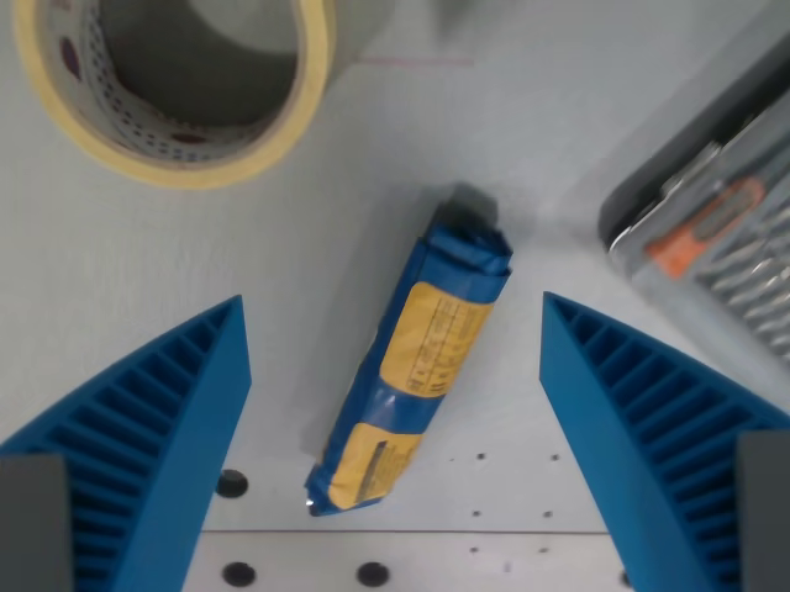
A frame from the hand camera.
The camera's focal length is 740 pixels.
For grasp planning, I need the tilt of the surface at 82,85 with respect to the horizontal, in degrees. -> 89
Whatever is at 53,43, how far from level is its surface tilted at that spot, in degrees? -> 84
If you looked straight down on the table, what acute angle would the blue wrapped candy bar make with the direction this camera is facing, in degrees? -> 24
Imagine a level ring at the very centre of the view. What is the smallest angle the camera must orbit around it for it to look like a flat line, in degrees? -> 63
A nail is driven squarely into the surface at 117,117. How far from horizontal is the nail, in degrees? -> 1
